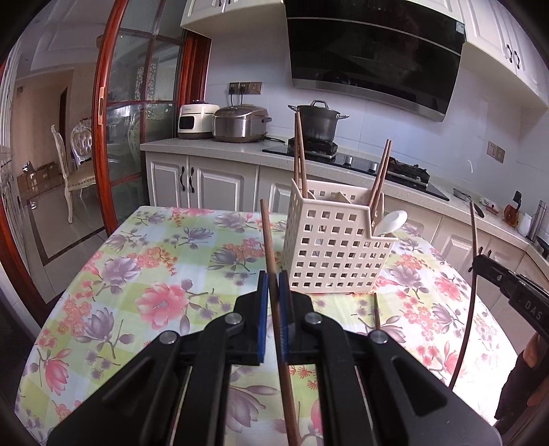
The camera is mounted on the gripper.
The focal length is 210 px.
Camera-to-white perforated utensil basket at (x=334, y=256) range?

Roughly 262 mm

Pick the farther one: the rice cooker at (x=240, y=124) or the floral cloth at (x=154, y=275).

The rice cooker

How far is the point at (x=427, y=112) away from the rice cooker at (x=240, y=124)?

Roughly 1033 mm

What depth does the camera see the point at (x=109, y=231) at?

Roughly 1061 mm

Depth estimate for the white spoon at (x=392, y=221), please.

Roughly 271 mm

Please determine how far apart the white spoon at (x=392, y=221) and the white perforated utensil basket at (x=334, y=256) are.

Roughly 103 mm

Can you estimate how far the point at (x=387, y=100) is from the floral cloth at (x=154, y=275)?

Roughly 1257 mm

